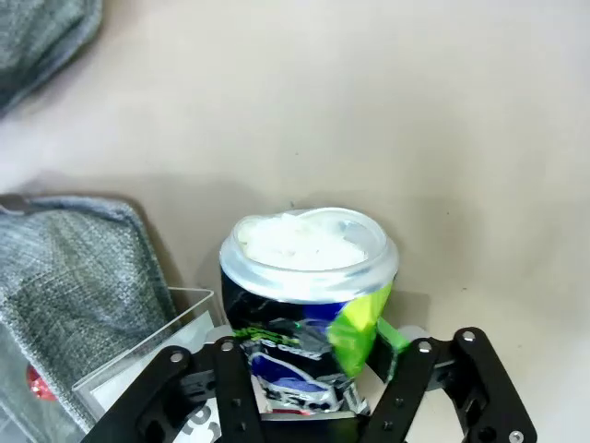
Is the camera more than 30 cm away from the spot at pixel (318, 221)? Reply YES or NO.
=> NO.
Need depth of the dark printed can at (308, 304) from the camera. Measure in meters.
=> Roughly 0.09 m.
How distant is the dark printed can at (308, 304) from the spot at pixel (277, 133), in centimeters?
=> Roughly 7 cm.
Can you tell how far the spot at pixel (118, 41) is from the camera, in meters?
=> Roughly 0.12 m.
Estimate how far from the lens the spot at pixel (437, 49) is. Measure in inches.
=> Roughly 4 in.
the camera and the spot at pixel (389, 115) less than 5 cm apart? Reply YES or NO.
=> NO.
